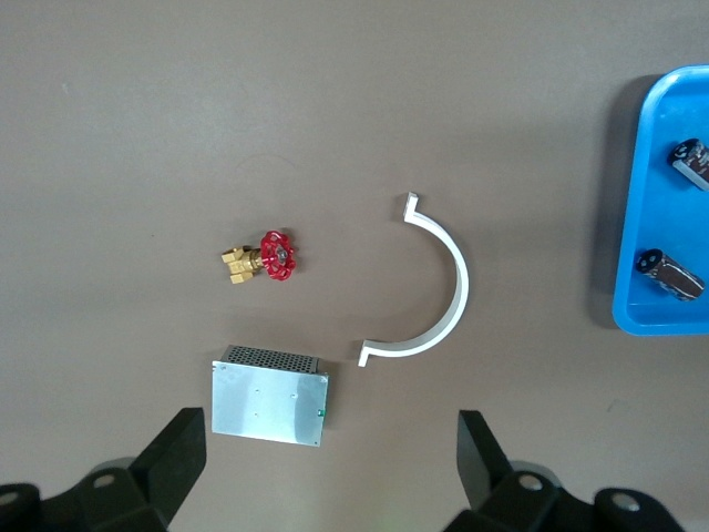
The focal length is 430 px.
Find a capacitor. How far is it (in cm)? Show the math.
Pixel: (669, 274)
Edges: (662, 287), (679, 263)
Span in the image = sqrt((679 - 662)^2 + (287 - 263)^2) = 29 px
Actual span ≈ 2.9 cm
Distance from the camera = focal length * actual span / span in the image = 430 * 2.9 / 29 = 43.0 cm
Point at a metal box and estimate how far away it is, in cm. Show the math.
Pixel: (269, 394)
Edges: (213, 387), (325, 402)
Span in the image = sqrt((325 - 213)^2 + (402 - 387)^2) = 113 px
Actual span ≈ 12.8 cm
Distance from the camera = focal length * actual span / span in the image = 430 * 12.8 / 113 = 48.7 cm
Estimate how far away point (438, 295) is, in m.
0.48
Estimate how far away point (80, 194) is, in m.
0.46
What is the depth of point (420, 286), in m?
0.48
